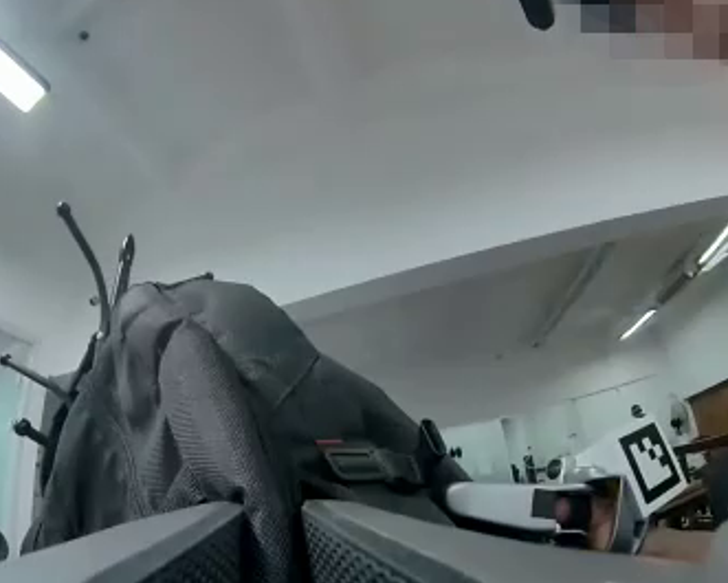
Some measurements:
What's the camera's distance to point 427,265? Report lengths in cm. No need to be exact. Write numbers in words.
one hundred fifty-two centimetres
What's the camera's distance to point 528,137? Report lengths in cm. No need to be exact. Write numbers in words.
one hundred ninety-one centimetres
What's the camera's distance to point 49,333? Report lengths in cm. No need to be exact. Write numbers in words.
one hundred seventy-four centimetres
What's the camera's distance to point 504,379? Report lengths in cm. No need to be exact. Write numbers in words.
six hundred seventy-three centimetres
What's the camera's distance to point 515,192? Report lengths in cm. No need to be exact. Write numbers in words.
one hundred sixty-nine centimetres
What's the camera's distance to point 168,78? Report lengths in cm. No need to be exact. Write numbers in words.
one hundred eighty centimetres
